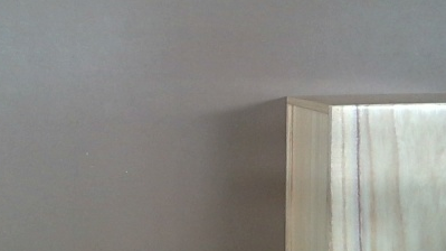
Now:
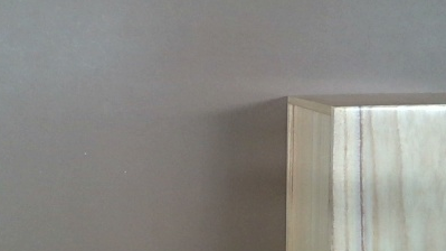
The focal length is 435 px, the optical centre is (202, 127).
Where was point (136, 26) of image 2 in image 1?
[138, 27]
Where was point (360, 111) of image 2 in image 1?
[357, 110]
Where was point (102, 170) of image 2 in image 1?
[103, 170]
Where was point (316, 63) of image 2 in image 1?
[315, 64]
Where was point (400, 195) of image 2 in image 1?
[397, 192]
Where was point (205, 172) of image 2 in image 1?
[205, 171]
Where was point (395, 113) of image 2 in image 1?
[391, 112]
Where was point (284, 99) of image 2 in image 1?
[283, 99]
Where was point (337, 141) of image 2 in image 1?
[334, 139]
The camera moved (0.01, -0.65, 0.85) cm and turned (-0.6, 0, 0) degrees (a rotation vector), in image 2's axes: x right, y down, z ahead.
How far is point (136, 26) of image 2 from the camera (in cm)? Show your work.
Match in image 1: (138, 27)
Lens distortion: small
Without the rotation = (138, 27) rotated by (0.6, 0, 0) degrees = (138, 22)
Disparity in y = 22 − 26 = -4 px, too small to triangulate
Depth by eye ≈ 64.0 cm
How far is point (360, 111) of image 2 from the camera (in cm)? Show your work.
Match in image 1: (357, 110)
Lens distortion: small
Without the rotation = (357, 110) rotated by (0.6, 0, 0) degrees = (357, 105)
Disparity in y = 105 − 111 = -6 px, too small to triangulate
Depth by eye ≈ 44.9 cm
